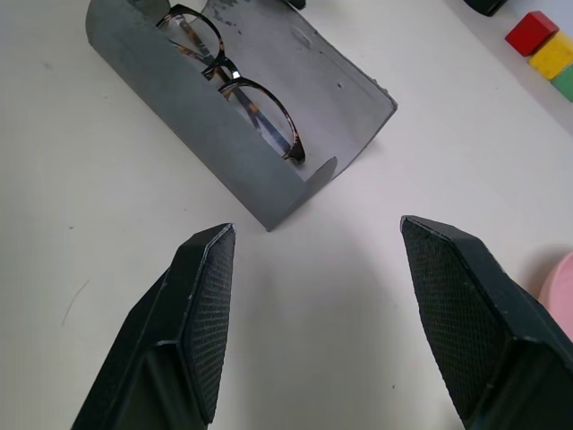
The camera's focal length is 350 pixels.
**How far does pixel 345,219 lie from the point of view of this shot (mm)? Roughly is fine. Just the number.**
205

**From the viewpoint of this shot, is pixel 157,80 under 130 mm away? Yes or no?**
no

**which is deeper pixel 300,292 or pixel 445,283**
pixel 300,292

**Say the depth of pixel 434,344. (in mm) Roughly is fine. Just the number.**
80

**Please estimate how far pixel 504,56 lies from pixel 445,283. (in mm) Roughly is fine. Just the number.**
532

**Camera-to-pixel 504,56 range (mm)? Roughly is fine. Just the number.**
474

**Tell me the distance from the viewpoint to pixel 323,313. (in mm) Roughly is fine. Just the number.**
168

